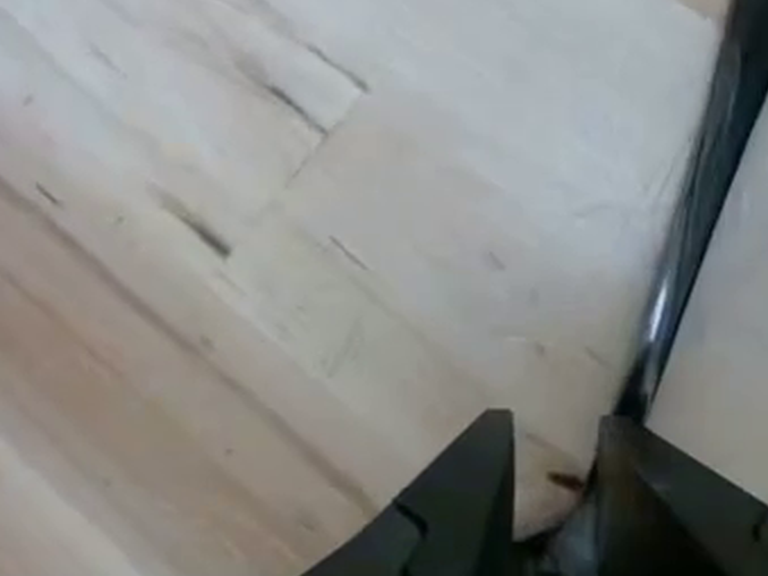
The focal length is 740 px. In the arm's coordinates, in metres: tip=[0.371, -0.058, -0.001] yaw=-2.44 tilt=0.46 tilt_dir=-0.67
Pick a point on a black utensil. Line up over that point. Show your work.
Black utensil: at (717, 134)
Spot straight below the gripper: (560, 439)
Offset right in the picture ≈ 0.026 m
Offset up in the picture ≈ 0.050 m
Picture right, in the arm's axes = (cos(yaw), sin(yaw)) = (cos(-2.44), sin(-2.44)) = (-0.764, -0.645)
Picture up, in the arm's axes = (-sin(yaw), cos(yaw)) = (0.645, -0.764)
Move = offset right × picture right + offset up × picture up = 0.026 × (-0.764, -0.645) + 0.050 × (0.645, -0.764) = (0.012, -0.055) m
New position = tip + move = (0.371, -0.058) + (0.012, -0.055) = (0.383, -0.113) m
Length of the move = √(0.012² + (-0.055)²) = 0.056 m
Already lined up (within 0.02 m)? 0.056 ≥ 0.02, so no
